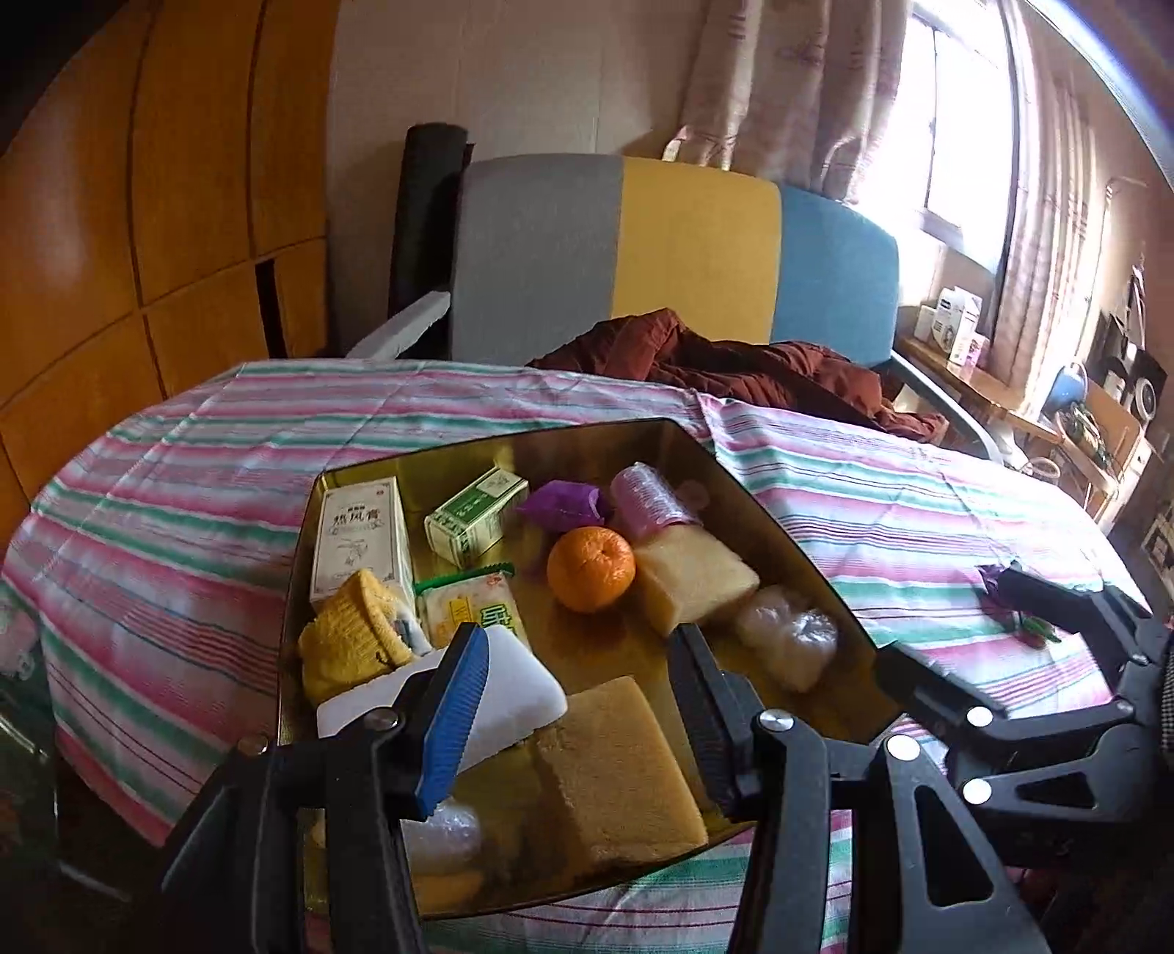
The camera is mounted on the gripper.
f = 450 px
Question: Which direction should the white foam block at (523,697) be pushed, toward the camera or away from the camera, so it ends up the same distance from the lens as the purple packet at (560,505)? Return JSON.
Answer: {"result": "away from the camera"}

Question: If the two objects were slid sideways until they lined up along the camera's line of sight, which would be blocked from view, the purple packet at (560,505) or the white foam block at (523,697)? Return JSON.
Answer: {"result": "the purple packet"}

